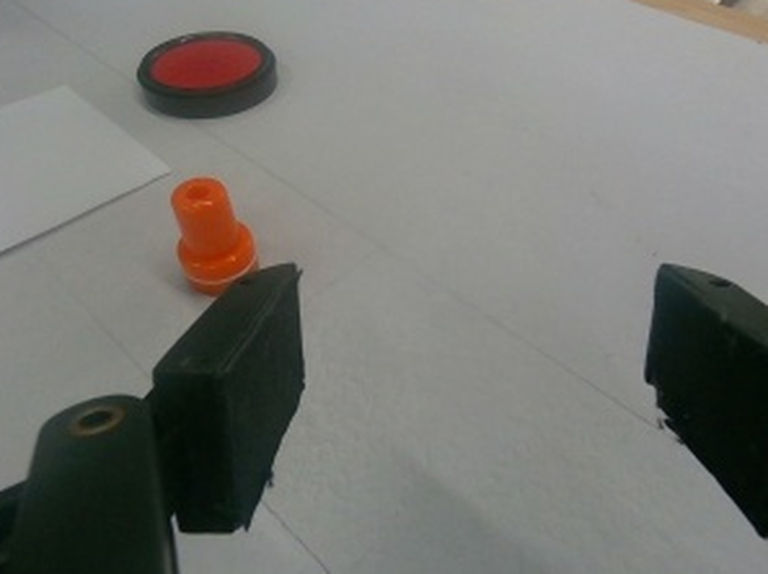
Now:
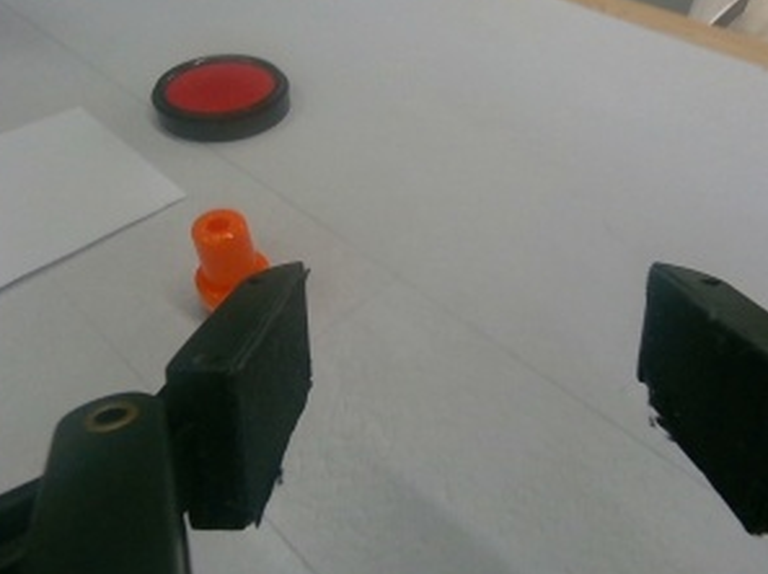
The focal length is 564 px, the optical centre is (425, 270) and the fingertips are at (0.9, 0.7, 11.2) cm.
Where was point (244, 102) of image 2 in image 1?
[230, 78]
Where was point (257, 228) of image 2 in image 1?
[239, 199]
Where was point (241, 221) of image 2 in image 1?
[222, 189]
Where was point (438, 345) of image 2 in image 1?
[430, 319]
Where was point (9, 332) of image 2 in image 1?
out of view
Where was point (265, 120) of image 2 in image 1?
[252, 96]
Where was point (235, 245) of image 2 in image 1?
[215, 214]
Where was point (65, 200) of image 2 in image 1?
[49, 176]
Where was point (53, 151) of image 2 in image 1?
[37, 128]
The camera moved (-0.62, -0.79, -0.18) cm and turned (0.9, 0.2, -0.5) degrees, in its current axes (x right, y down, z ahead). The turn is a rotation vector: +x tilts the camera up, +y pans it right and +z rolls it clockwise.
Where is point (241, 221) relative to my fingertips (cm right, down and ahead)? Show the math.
Same point in image 1: (222, 189)
Lens distortion: small
With the camera's turn undone = (222, 189) rotated by (-0.9, -0.2, 0.5) degrees = (221, 196)
Parallax in y = 196 - 221 = -25 px
Pixels from centre = 196 - 270 = -74 px
Depth = (focal length * move down - pixels from centre * move ahead) / parallax = (564 * (-0.79) - (-74) * (-0.18)) / (-25) = (-445.56 - 13.32) / (-25) = -458.88 / (-25) = 18.4 cm
Right of the camera = (x - centre x) * depth / focal length = (241 - 425) * 18.4 / 564 = -6.0 cm
Down from the camera = (y - centre y) * depth / focal length = (221 - 270) * 18.4 / 564 = -1.6 cm
Offset = (right, down, depth) - fingertips = (-6.0, -1.6, 18.4) - (0.9, 0.7, 11.2) = (-6.9, -2.3, 7.2) cm
Would closing now pinch that exact spot? no
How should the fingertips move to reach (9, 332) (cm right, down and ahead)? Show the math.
Same point in image 1: out of view, so can't triangulate
Estimated depth: about 19.5 cm
Right of the camera: about -14.6 cm
Down from the camera: about 2.2 cm
Offset = (right, down, depth) - fingertips = (-14.6, 2.2, 19.5) - (0.9, 0.7, 11.2) = (-15.5, 1.5, 8.3) cm
Would closing now pinch that exact spot? no
